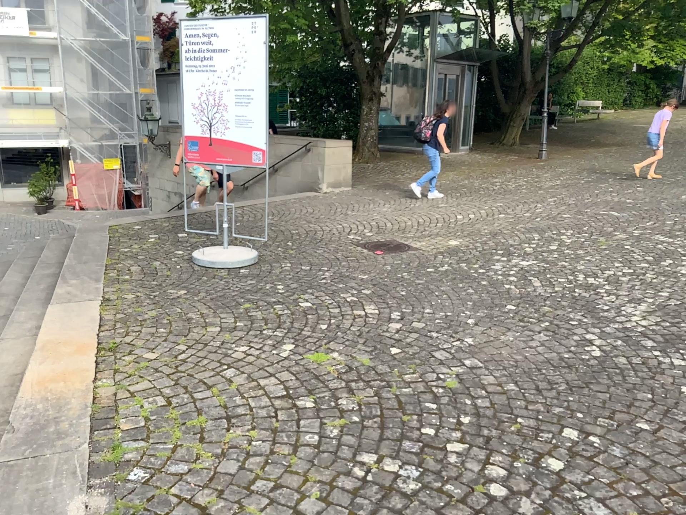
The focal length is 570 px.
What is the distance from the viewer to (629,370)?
10.8 feet

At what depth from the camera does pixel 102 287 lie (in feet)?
15.6

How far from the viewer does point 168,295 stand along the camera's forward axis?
4.51 meters

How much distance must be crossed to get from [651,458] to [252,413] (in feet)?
5.86

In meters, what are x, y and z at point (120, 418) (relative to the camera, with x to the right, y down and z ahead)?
(-1.01, 0.75, 2.67)

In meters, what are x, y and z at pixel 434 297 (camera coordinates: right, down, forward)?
(0.77, 0.32, 4.56)

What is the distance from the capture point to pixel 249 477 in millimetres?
2260

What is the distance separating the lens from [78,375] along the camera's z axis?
3.10 meters

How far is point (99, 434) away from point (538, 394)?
2.16 m

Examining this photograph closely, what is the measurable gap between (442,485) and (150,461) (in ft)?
3.89

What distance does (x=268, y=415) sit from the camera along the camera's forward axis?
2736 millimetres

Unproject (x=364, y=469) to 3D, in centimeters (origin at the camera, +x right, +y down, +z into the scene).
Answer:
(11, 86, 233)

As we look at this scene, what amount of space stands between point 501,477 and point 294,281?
2.88m

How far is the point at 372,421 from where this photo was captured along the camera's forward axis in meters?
2.71

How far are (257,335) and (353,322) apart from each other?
71 cm

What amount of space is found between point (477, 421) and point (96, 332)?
2.42 m

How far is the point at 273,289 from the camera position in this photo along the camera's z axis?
468 cm

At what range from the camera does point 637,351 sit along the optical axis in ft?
11.7
